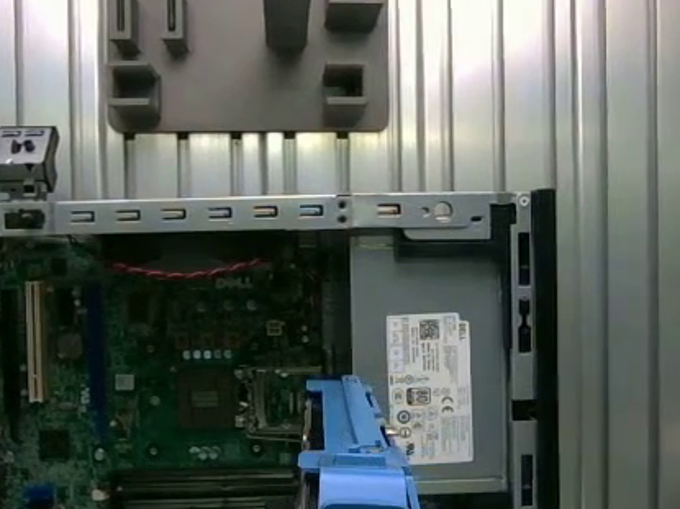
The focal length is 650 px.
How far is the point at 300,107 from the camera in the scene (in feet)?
1.585

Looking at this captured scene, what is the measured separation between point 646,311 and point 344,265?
27.8 cm

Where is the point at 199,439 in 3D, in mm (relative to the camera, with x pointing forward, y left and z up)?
(460, 102, -134)

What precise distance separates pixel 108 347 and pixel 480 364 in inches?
10.55

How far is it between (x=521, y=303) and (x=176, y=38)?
29.8 cm

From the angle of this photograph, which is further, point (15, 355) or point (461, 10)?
point (461, 10)

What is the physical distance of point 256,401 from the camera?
18.08 inches

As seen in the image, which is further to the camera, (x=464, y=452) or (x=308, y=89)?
(x=308, y=89)

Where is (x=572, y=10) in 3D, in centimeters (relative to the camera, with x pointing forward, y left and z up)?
(51.0, -17.8, 18.7)

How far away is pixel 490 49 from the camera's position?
1.653ft

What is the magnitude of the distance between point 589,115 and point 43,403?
461 mm

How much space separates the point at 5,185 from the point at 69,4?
20.0cm

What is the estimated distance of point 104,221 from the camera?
0.307 metres

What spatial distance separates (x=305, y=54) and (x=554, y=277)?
26.1cm

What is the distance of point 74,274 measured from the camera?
17.91 inches

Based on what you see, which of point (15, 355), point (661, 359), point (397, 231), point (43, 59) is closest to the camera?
point (397, 231)

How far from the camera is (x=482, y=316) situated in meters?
0.334

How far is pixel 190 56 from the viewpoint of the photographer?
1.562 ft

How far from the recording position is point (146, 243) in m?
0.351

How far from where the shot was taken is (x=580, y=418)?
0.504 metres

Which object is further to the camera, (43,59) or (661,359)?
(661,359)

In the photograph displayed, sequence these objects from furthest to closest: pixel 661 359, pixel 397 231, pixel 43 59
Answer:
pixel 661 359 → pixel 43 59 → pixel 397 231

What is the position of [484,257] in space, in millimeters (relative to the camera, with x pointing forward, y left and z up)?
(334, -73, -2)
